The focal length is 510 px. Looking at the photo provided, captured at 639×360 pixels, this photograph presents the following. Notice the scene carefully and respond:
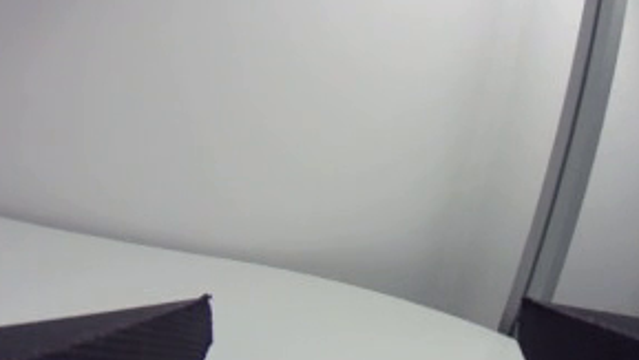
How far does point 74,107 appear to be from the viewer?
70.9 centimetres

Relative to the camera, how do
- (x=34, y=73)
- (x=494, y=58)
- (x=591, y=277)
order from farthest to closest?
(x=591, y=277), (x=494, y=58), (x=34, y=73)

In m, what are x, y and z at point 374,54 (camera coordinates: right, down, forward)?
(0.089, -0.209, 0.813)

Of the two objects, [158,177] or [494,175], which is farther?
[494,175]

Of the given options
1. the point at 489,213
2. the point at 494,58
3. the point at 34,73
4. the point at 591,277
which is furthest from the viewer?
the point at 591,277

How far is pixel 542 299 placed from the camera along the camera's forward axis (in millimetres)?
682

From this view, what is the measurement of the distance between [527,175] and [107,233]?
781 mm

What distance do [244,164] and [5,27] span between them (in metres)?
0.46

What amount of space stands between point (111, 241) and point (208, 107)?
25.8cm

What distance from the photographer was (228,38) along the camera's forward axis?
75.1cm

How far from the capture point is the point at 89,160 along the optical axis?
732mm

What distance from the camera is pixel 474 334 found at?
0.68m

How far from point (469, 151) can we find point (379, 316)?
14.79 inches

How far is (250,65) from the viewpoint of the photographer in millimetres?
768

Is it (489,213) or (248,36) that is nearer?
(248,36)

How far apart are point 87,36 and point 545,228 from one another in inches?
29.50

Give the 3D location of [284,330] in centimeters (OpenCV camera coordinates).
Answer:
(-4.4, 17.9, 58.5)

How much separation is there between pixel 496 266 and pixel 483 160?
227mm

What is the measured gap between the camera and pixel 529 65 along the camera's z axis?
2.917ft

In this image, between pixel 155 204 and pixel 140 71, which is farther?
pixel 155 204

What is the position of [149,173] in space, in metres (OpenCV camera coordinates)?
(-0.268, -0.010, 0.762)

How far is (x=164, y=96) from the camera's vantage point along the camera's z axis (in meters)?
0.74

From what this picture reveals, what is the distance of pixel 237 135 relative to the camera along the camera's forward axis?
78.6 cm
